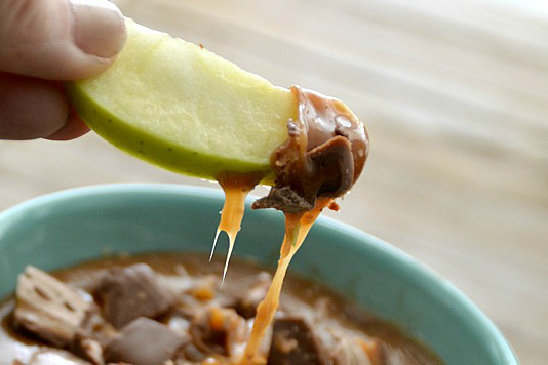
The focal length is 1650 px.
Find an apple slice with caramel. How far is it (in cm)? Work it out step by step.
Pixel: (213, 116)
Edge pixels: (70, 83), (363, 157)
Size in the image = √((363 - 70)² + (157 - 83)²) = 302 px
True size ≈ 6.6 cm
Depth = focal length · true size / size in the image = 1650 · 6.6 / 302 = 36.1 cm
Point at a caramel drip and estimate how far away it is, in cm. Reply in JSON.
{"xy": [275, 286], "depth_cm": 39.9}
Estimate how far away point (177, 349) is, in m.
0.403
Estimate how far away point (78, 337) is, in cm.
39.9
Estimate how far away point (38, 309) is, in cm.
39.9
